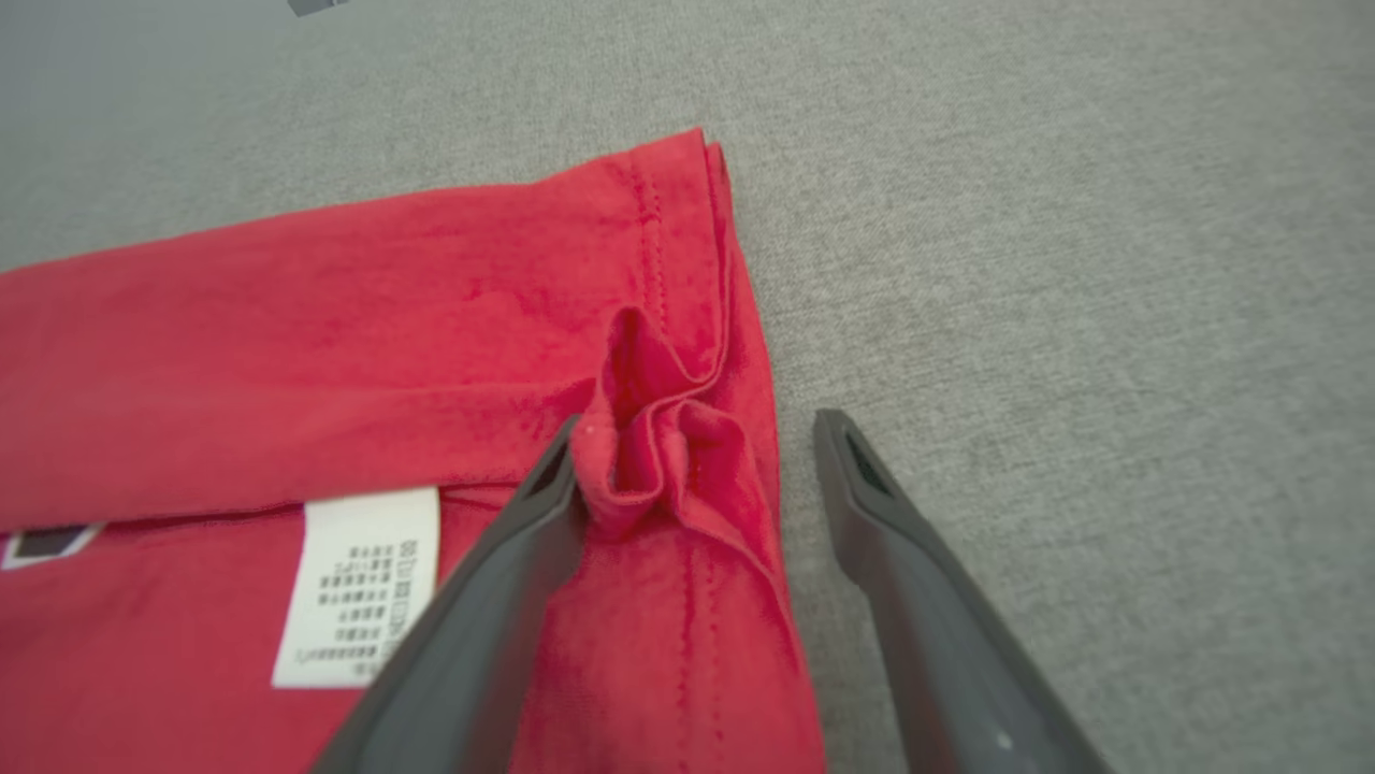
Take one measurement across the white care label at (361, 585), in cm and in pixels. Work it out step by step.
True size ≈ 3.3 cm
Opposite edges: (342, 688), (379, 494)
Size in pixels = √((379 - 342)² + (688 - 494)²) = 197 px
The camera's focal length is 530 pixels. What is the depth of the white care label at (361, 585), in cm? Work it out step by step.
Depth = focal length × true size / size in pixels = 530 × 3.3 / 197 = 8.9 cm
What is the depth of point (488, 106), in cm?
16.9
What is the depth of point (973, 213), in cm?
11.9
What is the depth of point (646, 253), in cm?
11.6
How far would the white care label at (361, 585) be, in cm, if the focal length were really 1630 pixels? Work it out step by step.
Depth = focal length × true size / size in pixels = 1630 × 3.3 / 197 = 27.3 cm
